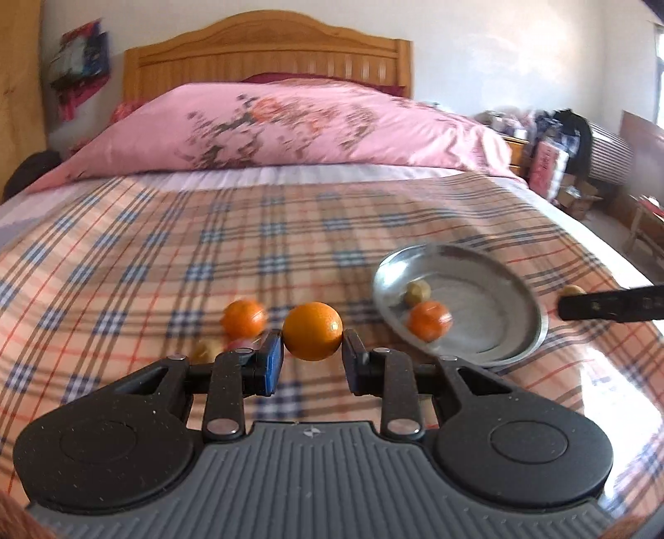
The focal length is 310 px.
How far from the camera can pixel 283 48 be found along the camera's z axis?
1618 mm

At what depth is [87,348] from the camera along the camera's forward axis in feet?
0.857

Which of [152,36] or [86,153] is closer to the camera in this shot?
[86,153]

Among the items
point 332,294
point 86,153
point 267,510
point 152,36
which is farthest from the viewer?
point 152,36

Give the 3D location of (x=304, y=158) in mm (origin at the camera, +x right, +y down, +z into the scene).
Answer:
(-34, -285, 817)

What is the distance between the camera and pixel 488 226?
46.7 cm

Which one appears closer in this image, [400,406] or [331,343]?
[400,406]

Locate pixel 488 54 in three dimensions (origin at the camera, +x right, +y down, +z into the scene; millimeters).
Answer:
(1357, -1639, 1741)

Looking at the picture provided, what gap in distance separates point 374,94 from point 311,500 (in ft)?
4.771

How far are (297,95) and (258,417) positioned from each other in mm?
922

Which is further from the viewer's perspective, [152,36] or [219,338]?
[152,36]

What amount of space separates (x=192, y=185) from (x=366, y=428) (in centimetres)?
77.1

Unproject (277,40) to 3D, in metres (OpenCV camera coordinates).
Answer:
(-0.247, -1.408, 1.588)

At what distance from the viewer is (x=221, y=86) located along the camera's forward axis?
33.07 inches

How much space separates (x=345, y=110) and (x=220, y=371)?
0.944 metres

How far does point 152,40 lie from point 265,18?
0.774 meters

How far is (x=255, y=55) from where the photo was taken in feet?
5.297

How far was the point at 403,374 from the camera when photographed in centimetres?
8.3

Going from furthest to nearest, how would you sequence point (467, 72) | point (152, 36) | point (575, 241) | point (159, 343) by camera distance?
point (467, 72)
point (152, 36)
point (575, 241)
point (159, 343)

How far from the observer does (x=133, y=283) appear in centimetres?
36.1

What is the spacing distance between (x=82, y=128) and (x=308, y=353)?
2514mm

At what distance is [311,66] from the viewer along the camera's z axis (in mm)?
1696

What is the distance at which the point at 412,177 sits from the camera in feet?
2.574
